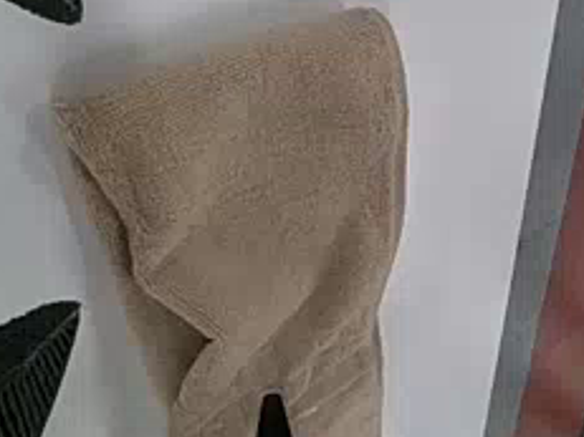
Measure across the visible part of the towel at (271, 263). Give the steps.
Actual size ≈ 17.3 cm
Opposite edges: (128, 311), (400, 222)
Apparent size = sqrt((400 - 128)^2 + (311 - 222)^2) = 286 px
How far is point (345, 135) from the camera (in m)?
0.31
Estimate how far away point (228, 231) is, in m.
0.30
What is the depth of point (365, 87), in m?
0.29
